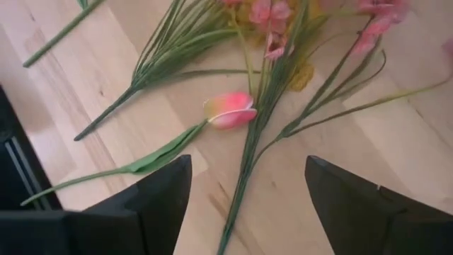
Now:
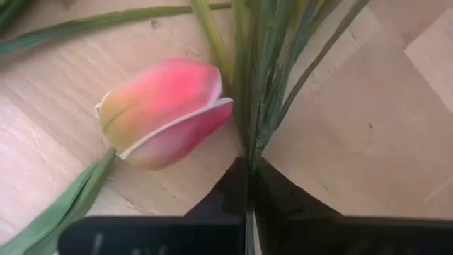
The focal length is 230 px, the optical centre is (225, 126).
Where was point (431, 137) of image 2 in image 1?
[356, 149]
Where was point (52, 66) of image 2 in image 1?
[185, 87]
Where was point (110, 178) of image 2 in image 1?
[194, 137]
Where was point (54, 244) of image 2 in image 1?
[163, 162]
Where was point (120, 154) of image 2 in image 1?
[209, 120]
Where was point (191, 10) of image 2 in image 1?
[243, 73]
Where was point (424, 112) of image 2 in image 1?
[352, 135]
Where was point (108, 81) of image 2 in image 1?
[205, 96]
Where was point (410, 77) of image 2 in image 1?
[344, 115]
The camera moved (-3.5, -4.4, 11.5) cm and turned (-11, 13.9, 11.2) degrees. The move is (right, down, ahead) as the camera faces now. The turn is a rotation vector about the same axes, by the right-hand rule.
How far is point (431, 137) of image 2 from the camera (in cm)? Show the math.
In image 1: (356, 149)
Lens distortion: small
Corrected for the turn = (356, 149) rotated by (11, -13.9, -11.2) degrees = (289, 86)
Parallax in x = 289 - 431 = -142 px
Pixels from centre = 289 - 225 = 64 px
Depth = (focal length * move right - pixels from centre * move ahead) / parallax = (230 * (-3.5) - 64 * 11.5) / (-142) = (-805 - 736) / (-142) = -1541 / (-142) = 10.9 cm
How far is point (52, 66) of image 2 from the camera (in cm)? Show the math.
In image 1: (185, 87)
Lens distortion: small
Corrected for the turn = (185, 87) rotated by (11, -13.9, -11.2) degrees = (107, 50)
Parallax in x = 107 - 52 = 55 px
Pixels from centre = 107 - 225 = -118 px
Depth = (focal length * move right - pixels from centre * move ahead) / parallax = (230 * (-3.5) - (-118) * 11.5) / 55 = (-805 - (-1357)) / 55 = 552 / 55 = 10.0 cm
